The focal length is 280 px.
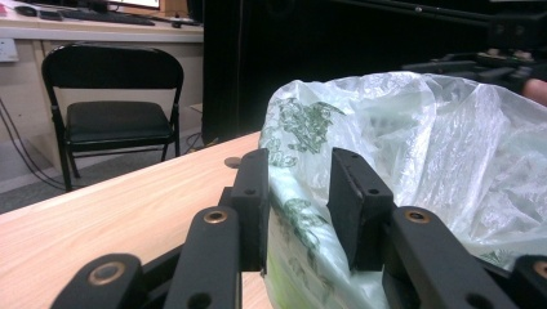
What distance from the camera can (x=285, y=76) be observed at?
1.60 meters

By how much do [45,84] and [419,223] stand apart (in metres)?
1.18

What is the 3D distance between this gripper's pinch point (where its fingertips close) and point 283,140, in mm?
32

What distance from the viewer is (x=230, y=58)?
5.252ft

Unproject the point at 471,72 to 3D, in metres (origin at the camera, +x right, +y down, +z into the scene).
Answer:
(0.192, -0.080, 0.269)

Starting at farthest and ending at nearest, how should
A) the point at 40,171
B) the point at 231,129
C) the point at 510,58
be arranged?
the point at 231,129
the point at 40,171
the point at 510,58

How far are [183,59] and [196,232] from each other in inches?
72.68

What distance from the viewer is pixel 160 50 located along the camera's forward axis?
974 mm

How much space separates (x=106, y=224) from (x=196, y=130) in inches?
70.16

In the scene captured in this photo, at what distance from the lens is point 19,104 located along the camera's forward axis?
3.832 ft

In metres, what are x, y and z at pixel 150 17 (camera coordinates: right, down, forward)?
(-0.782, -0.871, 1.759)

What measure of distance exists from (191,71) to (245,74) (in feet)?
1.20

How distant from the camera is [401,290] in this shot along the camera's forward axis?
0.221 feet

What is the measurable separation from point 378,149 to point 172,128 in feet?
3.89

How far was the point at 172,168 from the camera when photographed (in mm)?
554

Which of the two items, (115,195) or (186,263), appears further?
(115,195)

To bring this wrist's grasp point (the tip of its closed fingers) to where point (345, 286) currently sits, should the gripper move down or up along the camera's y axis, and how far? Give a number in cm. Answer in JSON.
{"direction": "down", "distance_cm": 3.0}

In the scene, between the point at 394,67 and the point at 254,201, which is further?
the point at 394,67

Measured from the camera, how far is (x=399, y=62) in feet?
3.95

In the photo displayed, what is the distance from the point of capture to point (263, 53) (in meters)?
1.65

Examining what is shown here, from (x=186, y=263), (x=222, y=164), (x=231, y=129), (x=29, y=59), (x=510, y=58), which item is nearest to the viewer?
(x=186, y=263)

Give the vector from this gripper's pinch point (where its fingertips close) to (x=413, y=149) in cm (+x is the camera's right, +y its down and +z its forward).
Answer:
(8.3, -1.1, 7.1)

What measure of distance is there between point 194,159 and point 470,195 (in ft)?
1.68

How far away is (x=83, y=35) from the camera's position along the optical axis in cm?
123.9

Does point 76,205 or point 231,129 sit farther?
point 231,129

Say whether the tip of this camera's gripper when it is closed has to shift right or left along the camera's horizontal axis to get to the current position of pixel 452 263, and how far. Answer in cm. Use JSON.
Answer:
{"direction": "right", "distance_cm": 2.5}

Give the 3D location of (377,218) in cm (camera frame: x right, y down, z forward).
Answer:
(2.8, 1.7, 7.6)
